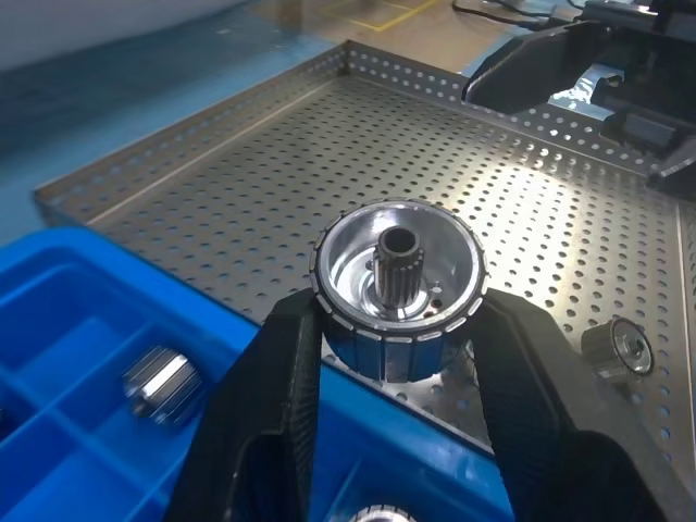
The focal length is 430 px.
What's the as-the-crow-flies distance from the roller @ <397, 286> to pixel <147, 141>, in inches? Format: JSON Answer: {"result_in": 12.0}
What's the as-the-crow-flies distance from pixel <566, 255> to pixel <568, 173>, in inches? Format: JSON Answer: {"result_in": 5.2}
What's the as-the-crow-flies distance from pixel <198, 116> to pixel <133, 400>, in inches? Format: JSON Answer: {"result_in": 9.6}
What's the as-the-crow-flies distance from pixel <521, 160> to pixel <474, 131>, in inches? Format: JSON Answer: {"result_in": 2.6}
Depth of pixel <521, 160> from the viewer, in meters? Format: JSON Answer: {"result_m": 0.431}
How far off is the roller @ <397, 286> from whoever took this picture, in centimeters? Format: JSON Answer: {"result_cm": 8.8}
